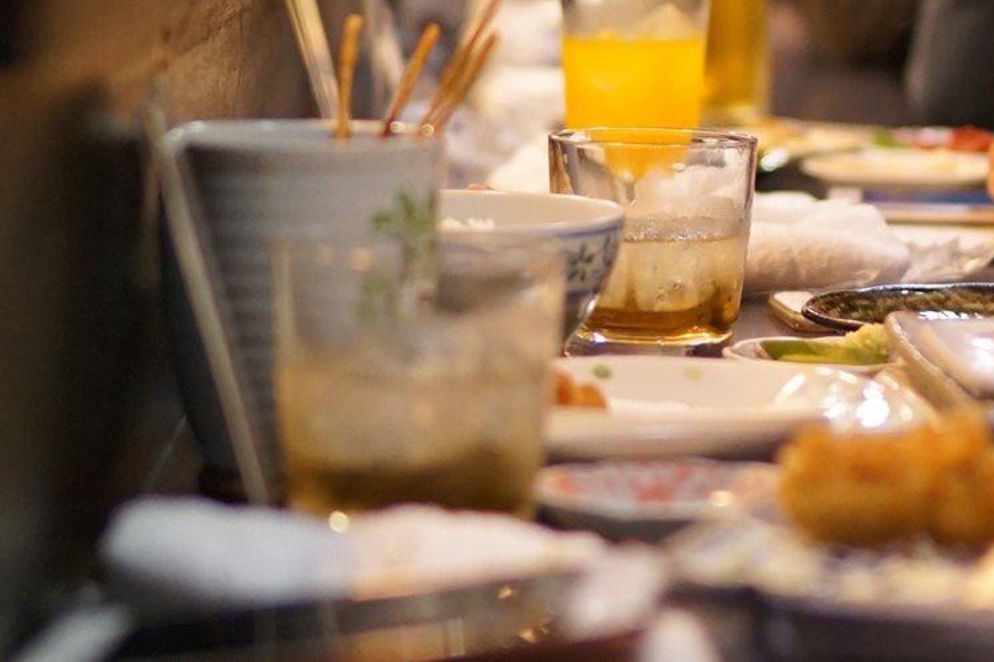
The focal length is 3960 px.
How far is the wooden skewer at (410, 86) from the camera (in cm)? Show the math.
Edge pixels: (435, 23), (382, 136)
True size ≈ 4.4 cm
Size in the image = √((435 - 382)² + (136 - 23)²) = 125 px
Distance = focal length · true size / size in the image = 3960 · 4.4 / 125 = 139.4 cm
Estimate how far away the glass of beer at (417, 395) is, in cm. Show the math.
Edge pixels: (273, 377), (553, 377)
True size ≈ 8.5 cm
Size in the image = 553 - 273 = 280 px
Distance = focal length · true size / size in the image = 3960 · 8.5 / 280 = 120.2 cm
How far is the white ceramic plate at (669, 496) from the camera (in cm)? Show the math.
Edge pixels: (536, 503), (774, 497)
True size ≈ 7.3 cm
Size in the image = √((774 - 536)² + (503 - 497)²) = 238 px
Distance = focal length · true size / size in the image = 3960 · 7.3 / 238 = 121.5 cm
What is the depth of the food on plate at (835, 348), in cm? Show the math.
Edge pixels: (769, 358), (891, 339)
True size ≈ 4.4 cm
Size in the image = √((891 - 769)² + (358 - 339)²) = 123 px
Distance = focal length · true size / size in the image = 3960 · 4.4 / 123 = 141.7 cm
